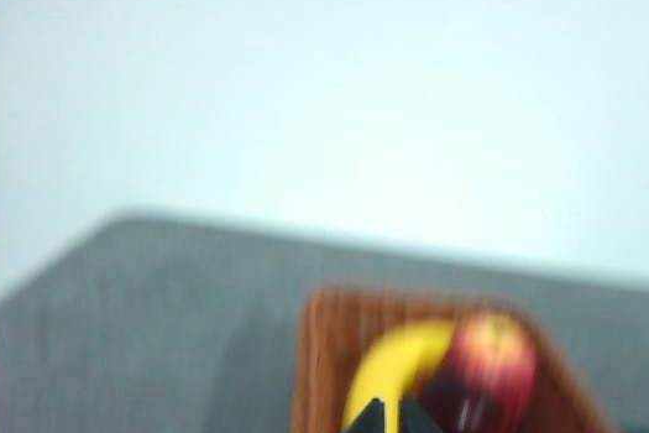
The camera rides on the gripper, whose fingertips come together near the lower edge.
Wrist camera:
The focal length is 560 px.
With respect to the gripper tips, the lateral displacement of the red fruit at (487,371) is 6.3 centimetres to the right.
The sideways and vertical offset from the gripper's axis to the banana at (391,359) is 0.2 centimetres to the left and 12.8 centimetres down.
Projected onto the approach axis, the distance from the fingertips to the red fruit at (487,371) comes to 22.8 centimetres.
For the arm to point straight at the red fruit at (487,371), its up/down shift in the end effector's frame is 12.0 centimetres down.
